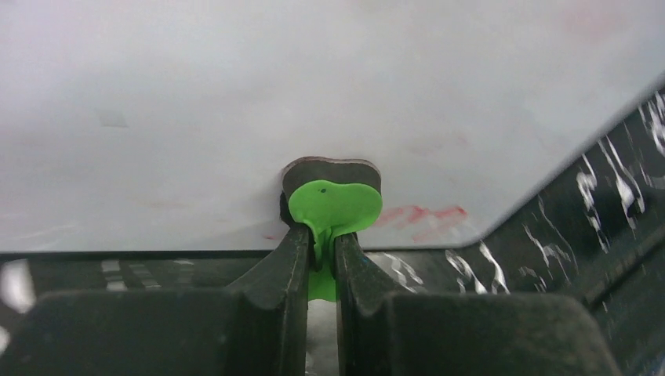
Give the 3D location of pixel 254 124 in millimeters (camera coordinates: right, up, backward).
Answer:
(-23, 21, -106)

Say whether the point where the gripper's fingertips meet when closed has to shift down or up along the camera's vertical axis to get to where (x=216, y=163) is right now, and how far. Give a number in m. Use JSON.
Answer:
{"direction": "up", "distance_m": 0.027}

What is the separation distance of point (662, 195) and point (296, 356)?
0.360 meters

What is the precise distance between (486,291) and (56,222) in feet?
0.771

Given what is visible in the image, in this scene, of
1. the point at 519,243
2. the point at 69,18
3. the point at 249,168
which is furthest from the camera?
the point at 519,243

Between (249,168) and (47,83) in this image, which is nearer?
(47,83)

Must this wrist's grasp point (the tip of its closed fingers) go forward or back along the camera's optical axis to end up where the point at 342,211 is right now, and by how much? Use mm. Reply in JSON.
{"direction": "back", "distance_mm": 26}

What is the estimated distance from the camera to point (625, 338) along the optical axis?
253 mm

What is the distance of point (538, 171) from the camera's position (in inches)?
6.16

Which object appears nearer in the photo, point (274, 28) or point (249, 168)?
point (274, 28)

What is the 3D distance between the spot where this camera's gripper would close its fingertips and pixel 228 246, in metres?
0.048

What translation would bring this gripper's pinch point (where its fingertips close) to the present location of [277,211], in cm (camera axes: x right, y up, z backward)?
(-1.8, 0.9, 0.3)

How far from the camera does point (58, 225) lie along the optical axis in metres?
0.130

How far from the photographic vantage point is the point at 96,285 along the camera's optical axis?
15.9 cm

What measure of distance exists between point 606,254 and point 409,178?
22.2 cm

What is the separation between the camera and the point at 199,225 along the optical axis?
14.5 centimetres

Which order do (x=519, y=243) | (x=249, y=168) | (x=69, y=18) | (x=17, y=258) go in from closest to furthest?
(x=69, y=18) < (x=249, y=168) < (x=17, y=258) < (x=519, y=243)

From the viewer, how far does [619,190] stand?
0.893 ft

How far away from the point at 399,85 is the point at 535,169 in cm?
9.2

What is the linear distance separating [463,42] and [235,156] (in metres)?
0.079

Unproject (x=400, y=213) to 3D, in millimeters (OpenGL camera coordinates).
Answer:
(36, -11, -164)

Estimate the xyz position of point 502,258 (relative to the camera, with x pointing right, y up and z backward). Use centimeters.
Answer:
(11.9, -4.6, -22.8)

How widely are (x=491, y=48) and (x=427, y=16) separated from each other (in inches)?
0.97

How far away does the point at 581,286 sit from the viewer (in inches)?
9.74

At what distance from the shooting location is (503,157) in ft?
0.465

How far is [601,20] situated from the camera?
0.099 meters
